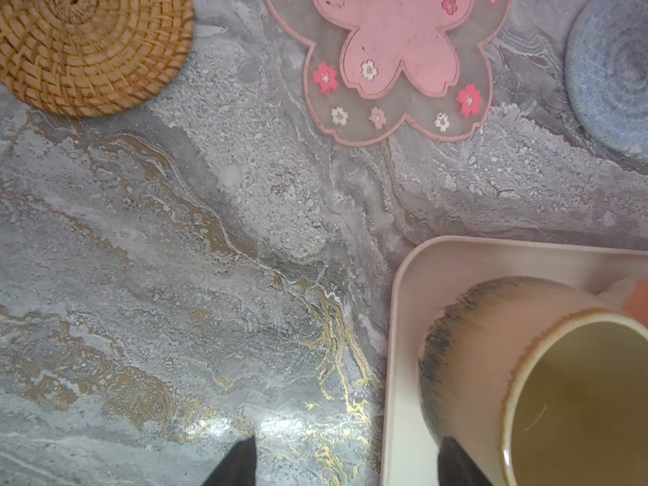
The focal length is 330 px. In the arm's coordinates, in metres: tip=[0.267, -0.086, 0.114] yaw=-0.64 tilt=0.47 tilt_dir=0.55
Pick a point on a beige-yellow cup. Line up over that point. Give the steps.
Beige-yellow cup: at (548, 381)
Going straight down, the gripper lands at: (311, 354)
Offset right in the picture ~ 0.130 m
Offset up in the picture ~ -0.010 m
Picture right, in the arm's axes = (cos(yaw), sin(yaw)) = (cos(-0.64), sin(-0.64)) = (0.802, -0.597)
Picture up, in the arm's axes = (-sin(yaw), cos(yaw)) = (0.597, 0.802)
Move = offset right * picture right + offset up * picture up = 0.130 * (0.802, -0.597) + (-0.010) * (0.597, 0.802) = (0.098, -0.086) m
New position = tip + move = (0.267, -0.086) + (0.098, -0.086) = (0.365, -0.172) m
Distance to move = sqrt(0.098**2 + (-0.086)**2) = 0.130 m
Lined up before the move (within 0.02 m)? 0.130 >= 0.02, so no
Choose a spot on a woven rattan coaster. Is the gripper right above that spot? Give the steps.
Woven rattan coaster: at (85, 49)
Going straight down, the gripper lands at: (311, 354)
Offset right in the picture ~ -0.114 m
Offset up in the picture ~ 0.153 m
Picture right, in the arm's axes = (cos(yaw), sin(yaw)) = (cos(-0.64), sin(-0.64)) = (0.802, -0.597)
Picture up, in the arm's axes = (-sin(yaw), cos(yaw)) = (0.597, 0.802)
Move = offset right * picture right + offset up * picture up = -0.114 * (0.802, -0.597) + 0.153 * (0.597, 0.802) = (0.000, 0.191) m
New position = tip + move = (0.267, -0.086) + (0.000, 0.191) = (0.267, 0.105) m
Distance to move = sqrt(0.000**2 + 0.191**2) = 0.191 m
Lined up (within 0.02 m)? 0.191 >= 0.02, so no
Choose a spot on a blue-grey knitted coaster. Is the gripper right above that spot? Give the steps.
Blue-grey knitted coaster: at (628, 49)
Going straight down, the gripper lands at: (311, 354)
Offset right in the picture ~ 0.217 m
Offset up in the picture ~ 0.188 m
Picture right, in the arm's axes = (cos(yaw), sin(yaw)) = (cos(-0.64), sin(-0.64)) = (0.802, -0.597)
Picture up, in the arm's axes = (-sin(yaw), cos(yaw)) = (0.597, 0.802)
Move = offset right * picture right + offset up * picture up = 0.217 * (0.802, -0.597) + 0.188 * (0.597, 0.802) = (0.286, 0.021) m
New position = tip + move = (0.267, -0.086) + (0.286, 0.021) = (0.553, -0.065) m
Distance to move = sqrt(0.286**2 + 0.021**2) = 0.287 m
Lined up (within 0.02 m)? 0.287 >= 0.02, so no
